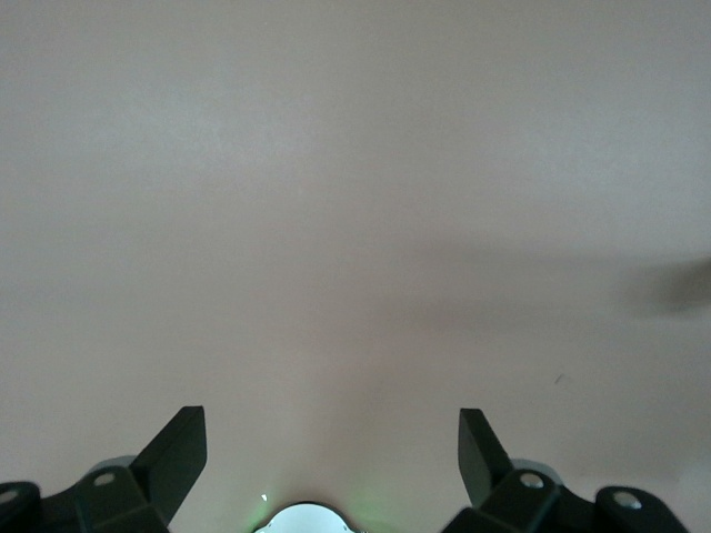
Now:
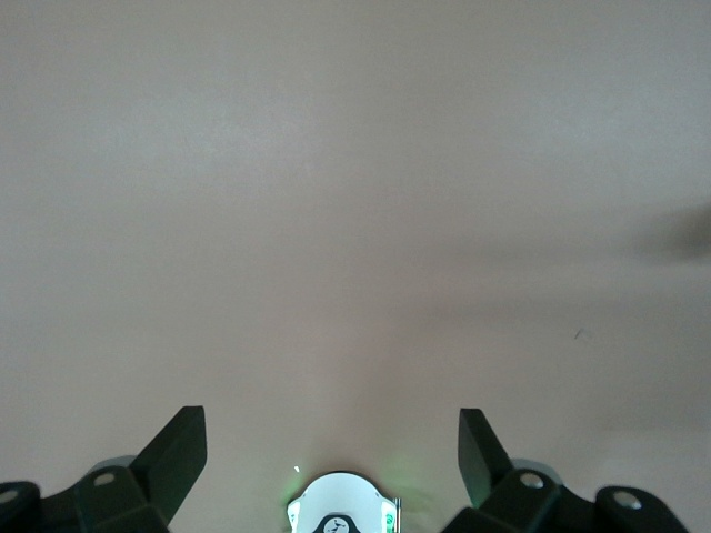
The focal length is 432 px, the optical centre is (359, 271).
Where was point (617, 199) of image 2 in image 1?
[607, 249]
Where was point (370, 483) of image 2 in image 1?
[338, 516]
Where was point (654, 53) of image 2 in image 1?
[654, 110]
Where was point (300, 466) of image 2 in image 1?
[268, 495]
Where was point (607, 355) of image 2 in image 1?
[585, 402]
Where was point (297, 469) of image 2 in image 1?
[264, 497]
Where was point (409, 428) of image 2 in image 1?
[383, 461]
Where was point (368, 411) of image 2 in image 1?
[342, 442]
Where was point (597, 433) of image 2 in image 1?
[569, 477]
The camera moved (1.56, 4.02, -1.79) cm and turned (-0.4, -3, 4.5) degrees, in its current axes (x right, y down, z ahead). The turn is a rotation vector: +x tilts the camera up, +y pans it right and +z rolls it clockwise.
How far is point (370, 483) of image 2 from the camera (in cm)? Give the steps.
Match in image 1: (338, 516)
Lens distortion: small
Corrected for the turn = (338, 516) rotated by (0.4, 3, -4.5) degrees = (380, 512)
Shift in y = 512 - 483 = 29 px
Pixels from centre = 512 - 271 = 241 px
Depth = (focal length * move down - pixels from centre * move ahead) / shift = (432 * 4.02 - 241 * (-1.79)) / 29 = (1736.64 - (-431.39)) / 29 = 2168.03 / 29 = 74.8 cm
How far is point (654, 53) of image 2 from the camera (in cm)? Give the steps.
Match in image 1: (654, 110)
Lens distortion: small
Corrected for the turn = (654, 110) rotated by (0.4, 3, -4.5) degrees = (675, 76)
Shift in y = 76 - 53 = 23 px
Pixels from centre = 76 - 271 = -195 px
Depth = (focal length * move down - pixels from centre * move ahead) / shift = (432 * 4.02 - (-195) * (-1.79)) / 23 = (1736.64 - 349.05) / 23 = 1387.59 / 23 = 60.3 cm
